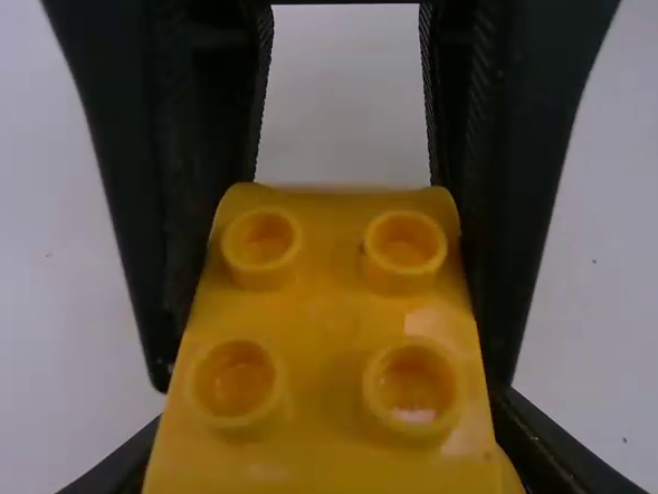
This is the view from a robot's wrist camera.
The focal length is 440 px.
Question: Estimate the depth separation of the point at <345, 54> relative to the point at <156, 189>. No need to be exact.
Answer: 15 cm

Question: Find the distance between the point at <513, 169> and the camera. No need to be exact.
Answer: 5 cm

Question: How much more distant from the viewpoint is the point at <124, 399> than the point at <398, 202>? No need to be exact.
Answer: 4 cm

Question: Of the point at <275, 76> and the point at <155, 396>, is the latter farther from the camera? (yes/no)
Answer: no

Question: Please compute the straight-line distance between the point at <275, 76> and the point at <398, 202>. No need to be exact.
Answer: 15 cm

Question: What is the true 3D distance from the point at <155, 396> to the point at <513, 169>? No need to be exact.
Answer: 10 cm

